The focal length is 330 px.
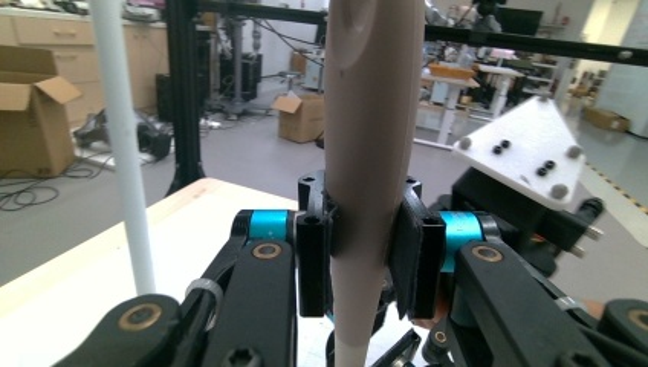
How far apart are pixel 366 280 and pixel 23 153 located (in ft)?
7.64

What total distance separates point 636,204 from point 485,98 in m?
2.67

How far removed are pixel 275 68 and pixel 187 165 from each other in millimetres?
3062

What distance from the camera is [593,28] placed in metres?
3.86

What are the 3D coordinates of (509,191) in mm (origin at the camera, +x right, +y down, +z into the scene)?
(87, 4, 155)

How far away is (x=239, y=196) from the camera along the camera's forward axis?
686 millimetres

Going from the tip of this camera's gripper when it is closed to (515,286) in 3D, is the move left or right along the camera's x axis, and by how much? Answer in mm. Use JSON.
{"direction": "right", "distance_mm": 26}

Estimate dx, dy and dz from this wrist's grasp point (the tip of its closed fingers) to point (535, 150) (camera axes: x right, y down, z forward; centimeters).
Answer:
(9.0, -2.3, 4.2)

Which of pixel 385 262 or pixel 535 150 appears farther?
pixel 535 150

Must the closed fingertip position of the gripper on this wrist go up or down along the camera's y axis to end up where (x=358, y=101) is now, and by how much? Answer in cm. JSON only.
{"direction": "up", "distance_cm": 2.6}

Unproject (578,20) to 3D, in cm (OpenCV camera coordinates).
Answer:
(299.9, -192.1, 388.3)

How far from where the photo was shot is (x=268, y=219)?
86mm

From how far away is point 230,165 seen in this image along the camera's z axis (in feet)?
7.77

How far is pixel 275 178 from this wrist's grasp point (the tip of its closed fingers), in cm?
218.9

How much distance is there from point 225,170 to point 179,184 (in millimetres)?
852

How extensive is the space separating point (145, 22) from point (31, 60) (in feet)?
3.88

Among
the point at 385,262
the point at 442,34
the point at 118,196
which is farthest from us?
the point at 118,196

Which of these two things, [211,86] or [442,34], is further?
[211,86]

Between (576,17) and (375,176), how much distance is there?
17.047 feet

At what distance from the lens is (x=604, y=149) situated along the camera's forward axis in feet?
11.79

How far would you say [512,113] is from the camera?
0.18m

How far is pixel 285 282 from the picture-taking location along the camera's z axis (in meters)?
0.06

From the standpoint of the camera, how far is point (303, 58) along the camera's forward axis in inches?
156.30

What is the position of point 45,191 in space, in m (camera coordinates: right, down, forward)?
(-1.460, 0.044, 1.721)

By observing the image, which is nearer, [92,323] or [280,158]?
[92,323]

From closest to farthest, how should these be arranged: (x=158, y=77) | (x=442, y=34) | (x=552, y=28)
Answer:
(x=442, y=34) < (x=158, y=77) < (x=552, y=28)

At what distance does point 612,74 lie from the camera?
4004mm
